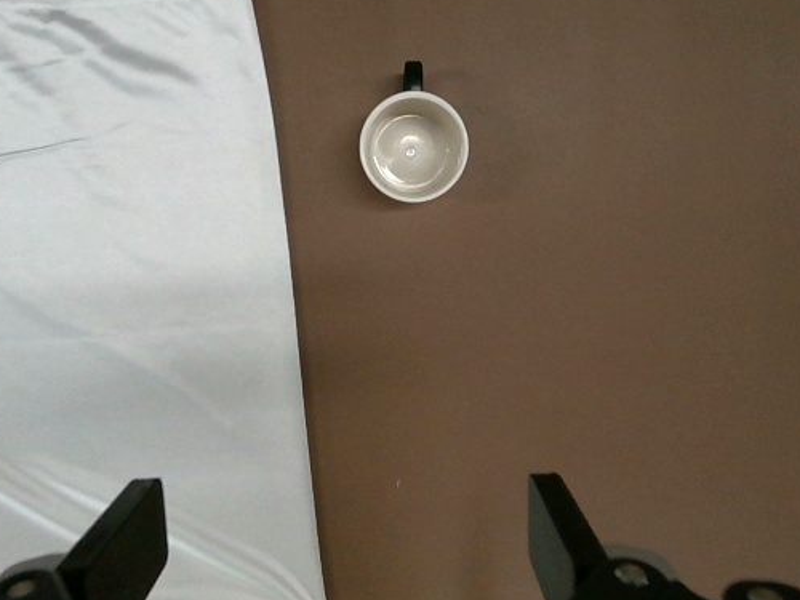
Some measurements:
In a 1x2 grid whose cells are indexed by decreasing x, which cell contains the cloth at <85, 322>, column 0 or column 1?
column 1
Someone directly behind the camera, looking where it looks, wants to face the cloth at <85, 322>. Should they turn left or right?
left
